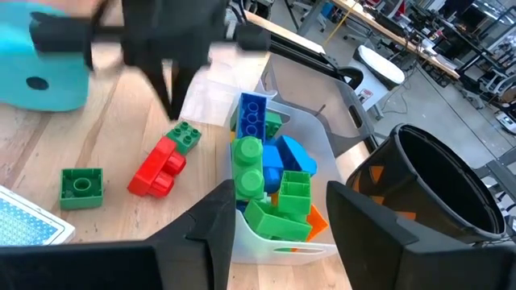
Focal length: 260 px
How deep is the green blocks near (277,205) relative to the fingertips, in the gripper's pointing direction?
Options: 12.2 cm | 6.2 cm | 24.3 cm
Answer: 12.2 cm
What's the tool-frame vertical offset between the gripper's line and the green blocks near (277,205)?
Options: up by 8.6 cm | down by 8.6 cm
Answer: down by 8.6 cm
